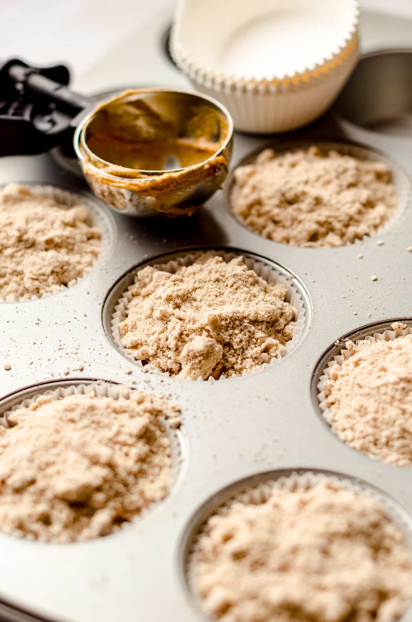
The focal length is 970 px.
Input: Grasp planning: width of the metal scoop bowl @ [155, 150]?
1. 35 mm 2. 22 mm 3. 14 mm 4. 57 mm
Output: 4. 57 mm
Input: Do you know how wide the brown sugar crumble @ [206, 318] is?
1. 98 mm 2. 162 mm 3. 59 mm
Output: 3. 59 mm
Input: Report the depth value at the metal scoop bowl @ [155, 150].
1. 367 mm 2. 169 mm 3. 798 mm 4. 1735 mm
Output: 1. 367 mm
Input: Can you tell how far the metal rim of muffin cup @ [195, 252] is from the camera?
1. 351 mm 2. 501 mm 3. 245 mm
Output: 1. 351 mm
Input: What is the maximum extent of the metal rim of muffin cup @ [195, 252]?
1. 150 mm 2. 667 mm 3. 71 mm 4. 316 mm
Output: 3. 71 mm
